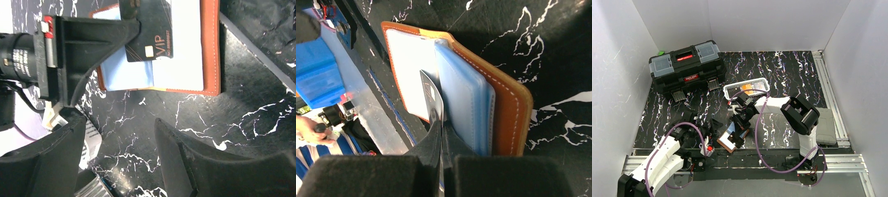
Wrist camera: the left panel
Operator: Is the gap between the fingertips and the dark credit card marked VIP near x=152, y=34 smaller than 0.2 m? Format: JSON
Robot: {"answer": true}
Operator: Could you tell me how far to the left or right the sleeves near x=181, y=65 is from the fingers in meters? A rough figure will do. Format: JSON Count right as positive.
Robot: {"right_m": 0.06}
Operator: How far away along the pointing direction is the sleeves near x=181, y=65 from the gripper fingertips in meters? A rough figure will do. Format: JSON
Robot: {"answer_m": 0.06}
